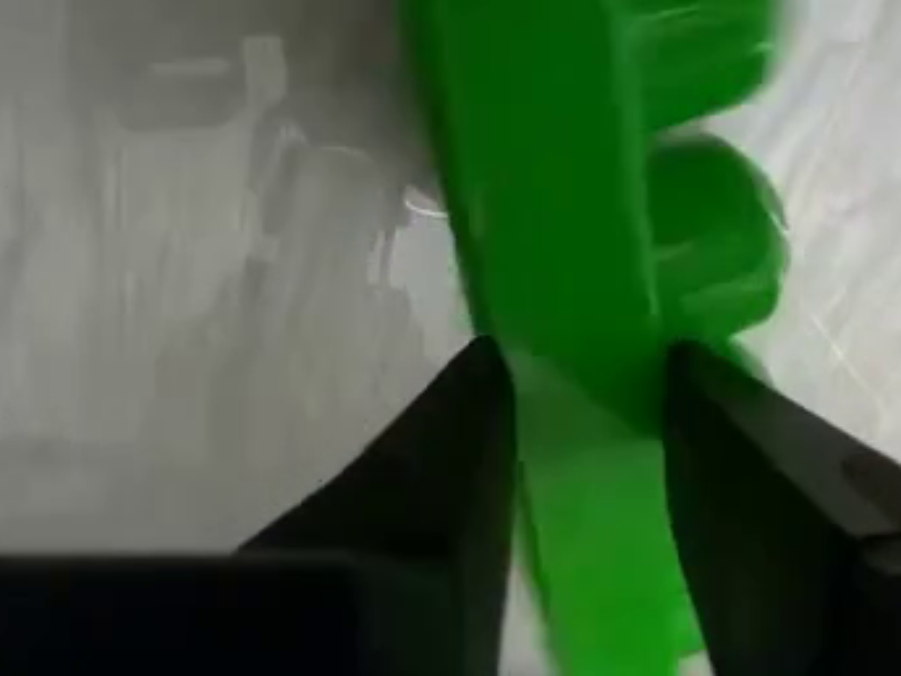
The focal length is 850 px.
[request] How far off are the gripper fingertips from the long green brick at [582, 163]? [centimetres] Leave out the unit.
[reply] 3.3
